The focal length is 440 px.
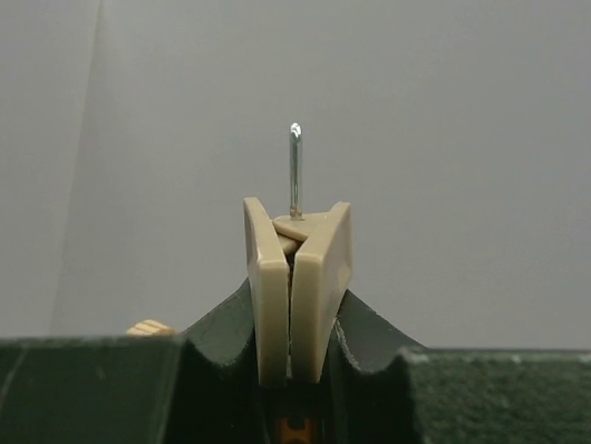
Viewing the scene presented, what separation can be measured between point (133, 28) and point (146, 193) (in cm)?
29.7

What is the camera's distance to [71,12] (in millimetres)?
779

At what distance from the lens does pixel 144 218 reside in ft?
2.540

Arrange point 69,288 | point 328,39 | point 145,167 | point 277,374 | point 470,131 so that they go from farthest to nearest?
1. point 69,288
2. point 145,167
3. point 328,39
4. point 470,131
5. point 277,374

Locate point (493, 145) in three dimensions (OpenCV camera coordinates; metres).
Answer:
(0.219, -0.084, 0.478)

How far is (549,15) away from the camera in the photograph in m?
0.455

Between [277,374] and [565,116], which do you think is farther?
[565,116]

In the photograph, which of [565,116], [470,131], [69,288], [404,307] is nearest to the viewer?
[565,116]

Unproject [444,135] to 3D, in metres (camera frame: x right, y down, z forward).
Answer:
(0.174, -0.101, 0.506)

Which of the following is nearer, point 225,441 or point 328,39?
point 225,441

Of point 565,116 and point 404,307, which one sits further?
point 404,307

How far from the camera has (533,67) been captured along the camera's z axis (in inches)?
18.03

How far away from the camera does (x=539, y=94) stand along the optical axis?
455 millimetres

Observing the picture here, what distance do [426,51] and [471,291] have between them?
0.938ft

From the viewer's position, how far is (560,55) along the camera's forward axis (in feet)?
1.465

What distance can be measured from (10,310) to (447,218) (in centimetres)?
84.6

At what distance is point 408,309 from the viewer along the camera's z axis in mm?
535

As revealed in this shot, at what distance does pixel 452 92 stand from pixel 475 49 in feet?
0.171

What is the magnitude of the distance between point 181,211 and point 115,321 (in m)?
0.267

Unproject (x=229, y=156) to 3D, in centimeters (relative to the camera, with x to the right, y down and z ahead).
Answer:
(-10.2, -10.1, 67.5)

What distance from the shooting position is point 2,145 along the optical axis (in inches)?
29.97

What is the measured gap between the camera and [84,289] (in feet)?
2.844

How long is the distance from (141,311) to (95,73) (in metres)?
0.457
